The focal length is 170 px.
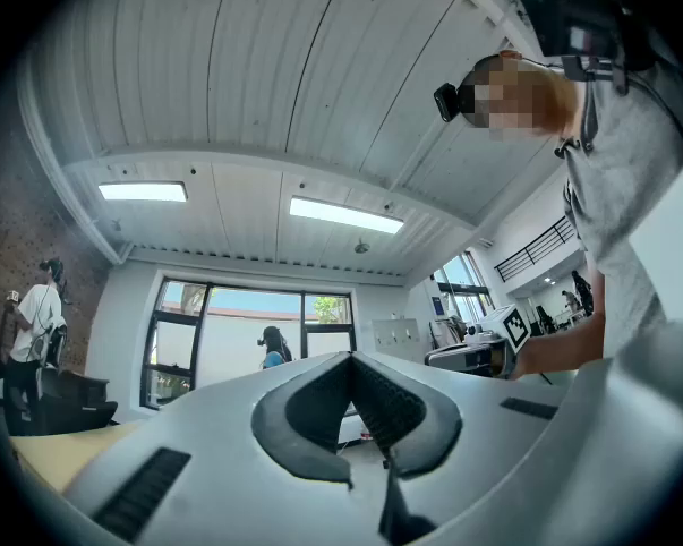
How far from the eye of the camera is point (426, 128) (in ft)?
3.85

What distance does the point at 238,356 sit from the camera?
2.31 metres

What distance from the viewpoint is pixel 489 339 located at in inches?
8.48

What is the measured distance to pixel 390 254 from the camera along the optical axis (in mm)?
2895

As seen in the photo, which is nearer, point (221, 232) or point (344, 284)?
point (221, 232)

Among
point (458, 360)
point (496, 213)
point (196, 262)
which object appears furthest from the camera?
point (196, 262)

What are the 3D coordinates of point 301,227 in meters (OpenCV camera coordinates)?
(-0.518, -0.597, 2.156)

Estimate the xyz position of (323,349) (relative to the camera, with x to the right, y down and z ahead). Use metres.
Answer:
(-0.315, 1.319, 2.805)

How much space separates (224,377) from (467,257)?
8426mm

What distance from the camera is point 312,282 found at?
3.01 m

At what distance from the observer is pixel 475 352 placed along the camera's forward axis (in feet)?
0.66

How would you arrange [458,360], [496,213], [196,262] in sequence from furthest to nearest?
1. [196,262]
2. [496,213]
3. [458,360]

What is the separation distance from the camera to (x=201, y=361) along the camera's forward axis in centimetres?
203.2

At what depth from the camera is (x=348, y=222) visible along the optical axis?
65.69 inches

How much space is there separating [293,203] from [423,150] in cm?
134.1

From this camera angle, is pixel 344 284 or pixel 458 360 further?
pixel 344 284

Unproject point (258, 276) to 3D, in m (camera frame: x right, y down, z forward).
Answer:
(-1.383, 0.070, 2.714)

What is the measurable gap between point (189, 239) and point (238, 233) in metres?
0.86

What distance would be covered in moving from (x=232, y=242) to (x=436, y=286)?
14.808 ft

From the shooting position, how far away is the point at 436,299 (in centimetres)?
383.6

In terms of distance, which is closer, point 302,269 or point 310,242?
point 310,242

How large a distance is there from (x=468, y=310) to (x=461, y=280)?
45.09 inches

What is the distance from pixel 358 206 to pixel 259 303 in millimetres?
2295
